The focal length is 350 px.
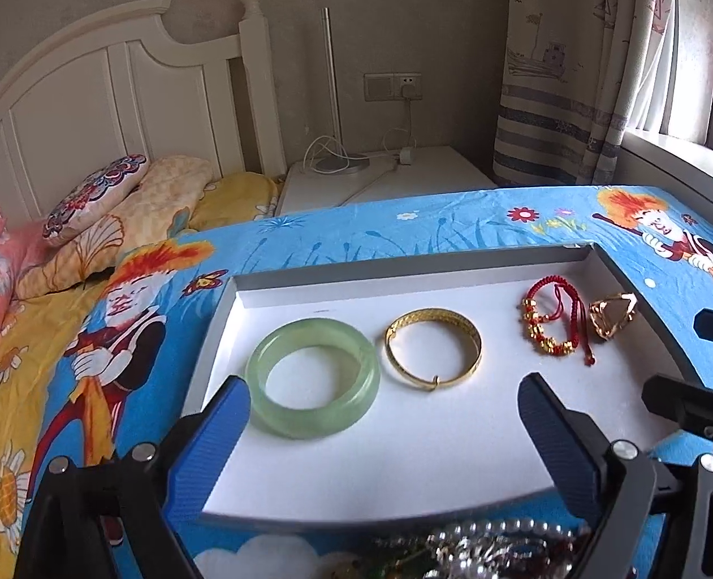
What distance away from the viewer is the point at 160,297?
290 mm

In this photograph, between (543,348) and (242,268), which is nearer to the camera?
(543,348)

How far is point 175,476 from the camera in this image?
0.065 meters

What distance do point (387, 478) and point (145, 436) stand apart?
153 millimetres

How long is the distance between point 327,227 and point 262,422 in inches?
8.57

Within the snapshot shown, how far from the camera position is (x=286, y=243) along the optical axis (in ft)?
1.103

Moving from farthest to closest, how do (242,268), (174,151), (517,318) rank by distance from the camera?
(174,151)
(242,268)
(517,318)

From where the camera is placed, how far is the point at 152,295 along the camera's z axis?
294 millimetres

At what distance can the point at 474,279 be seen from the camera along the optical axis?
0.251 m

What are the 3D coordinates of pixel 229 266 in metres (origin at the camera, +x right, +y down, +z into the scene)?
(-0.120, -0.021, 0.314)

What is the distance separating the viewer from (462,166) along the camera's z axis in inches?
34.50

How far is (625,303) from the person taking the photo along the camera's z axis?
0.585 ft

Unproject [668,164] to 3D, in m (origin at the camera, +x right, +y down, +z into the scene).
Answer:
(0.534, -0.218, 0.391)

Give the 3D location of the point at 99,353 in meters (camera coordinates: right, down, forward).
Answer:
(-0.222, 0.055, 0.236)

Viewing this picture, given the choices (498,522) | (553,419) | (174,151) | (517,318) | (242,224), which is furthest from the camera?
(174,151)

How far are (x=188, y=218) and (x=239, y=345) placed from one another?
0.673m

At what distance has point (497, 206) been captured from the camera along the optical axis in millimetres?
359

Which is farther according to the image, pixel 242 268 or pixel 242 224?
pixel 242 224

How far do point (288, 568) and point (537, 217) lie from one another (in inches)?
14.70

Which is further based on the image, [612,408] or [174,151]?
[174,151]

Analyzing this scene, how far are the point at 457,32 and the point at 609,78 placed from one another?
0.563 meters

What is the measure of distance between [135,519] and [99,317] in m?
0.309

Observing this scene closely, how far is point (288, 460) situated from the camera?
6.49 inches
